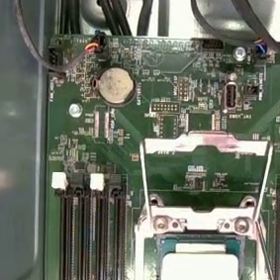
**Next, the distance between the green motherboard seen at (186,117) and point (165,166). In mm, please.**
31

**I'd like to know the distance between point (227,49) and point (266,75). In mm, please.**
27

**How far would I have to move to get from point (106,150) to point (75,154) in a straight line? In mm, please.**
18

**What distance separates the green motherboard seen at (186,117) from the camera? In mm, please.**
228

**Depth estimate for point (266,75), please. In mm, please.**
223

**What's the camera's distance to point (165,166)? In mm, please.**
228

